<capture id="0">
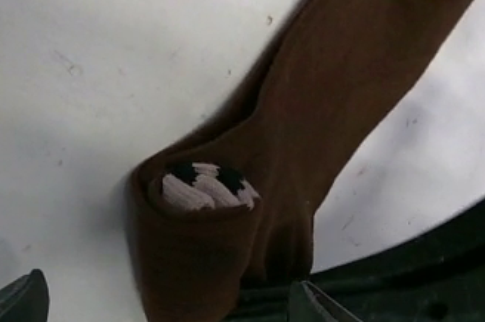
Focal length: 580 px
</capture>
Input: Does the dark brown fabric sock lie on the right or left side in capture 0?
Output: right
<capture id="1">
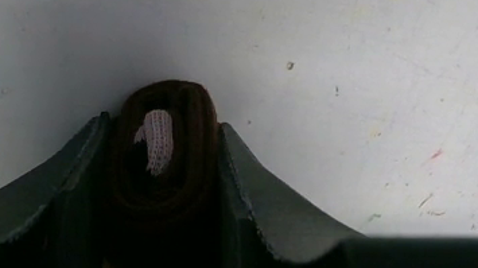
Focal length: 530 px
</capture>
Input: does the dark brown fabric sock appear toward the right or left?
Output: left
